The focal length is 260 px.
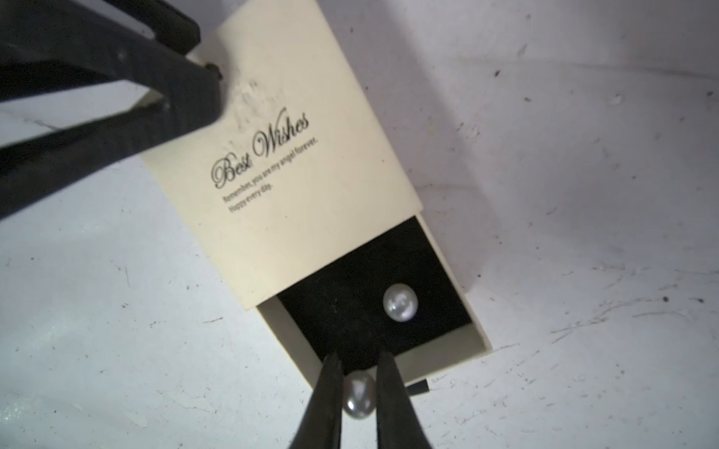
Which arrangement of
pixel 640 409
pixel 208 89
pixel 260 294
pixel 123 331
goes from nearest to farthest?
1. pixel 208 89
2. pixel 260 294
3. pixel 640 409
4. pixel 123 331

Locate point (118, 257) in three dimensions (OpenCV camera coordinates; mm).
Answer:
(-137, 17, 146)

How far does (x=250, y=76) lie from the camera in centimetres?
8.2

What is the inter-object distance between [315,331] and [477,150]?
0.103 metres

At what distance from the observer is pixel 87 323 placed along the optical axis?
16.1 centimetres

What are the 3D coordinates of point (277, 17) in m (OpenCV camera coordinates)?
(-0.025, -0.058, 0.077)

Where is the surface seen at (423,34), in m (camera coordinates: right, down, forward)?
(0.025, -0.071, 0.104)

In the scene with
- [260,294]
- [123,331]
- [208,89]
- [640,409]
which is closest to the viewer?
[208,89]

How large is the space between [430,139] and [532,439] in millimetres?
165

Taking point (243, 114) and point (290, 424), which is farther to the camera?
point (290, 424)

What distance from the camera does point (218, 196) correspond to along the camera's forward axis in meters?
0.093

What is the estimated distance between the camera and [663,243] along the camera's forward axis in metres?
0.114

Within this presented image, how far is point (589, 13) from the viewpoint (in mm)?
97

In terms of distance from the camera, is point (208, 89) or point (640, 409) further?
point (640, 409)

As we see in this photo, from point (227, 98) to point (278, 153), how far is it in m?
0.023

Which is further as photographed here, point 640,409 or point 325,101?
point 640,409

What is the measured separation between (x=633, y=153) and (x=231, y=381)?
9.07 inches

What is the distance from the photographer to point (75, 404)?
0.180m

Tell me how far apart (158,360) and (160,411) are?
0.040 metres

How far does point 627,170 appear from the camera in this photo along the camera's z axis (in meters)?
0.109

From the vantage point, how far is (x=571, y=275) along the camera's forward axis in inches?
4.80

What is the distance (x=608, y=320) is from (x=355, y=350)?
121 millimetres

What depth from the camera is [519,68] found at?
4.07 inches
